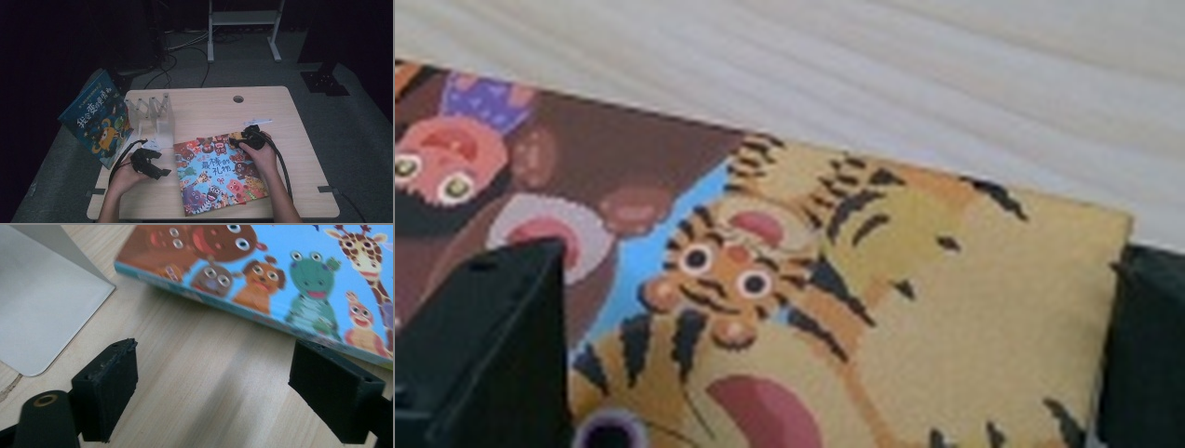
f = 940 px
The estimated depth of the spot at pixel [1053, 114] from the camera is 159 mm.
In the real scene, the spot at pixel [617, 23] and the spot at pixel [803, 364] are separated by 113 mm, point to point.
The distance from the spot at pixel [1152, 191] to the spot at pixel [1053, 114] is 21 mm.
